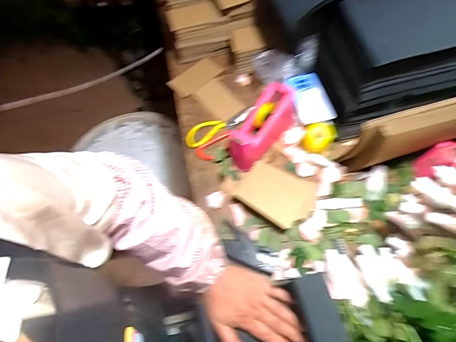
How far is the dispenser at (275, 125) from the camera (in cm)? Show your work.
Opposite edges: (291, 88), (234, 165)
Physical span: about 22.6 cm
Apparent span = sqrt((291 - 234)^2 + (165 - 88)^2) = 96 px
Focal length: about 310 px
Depth = focal length * physical span / apparent span = 310 * 22.6 / 96 = 73.0 cm
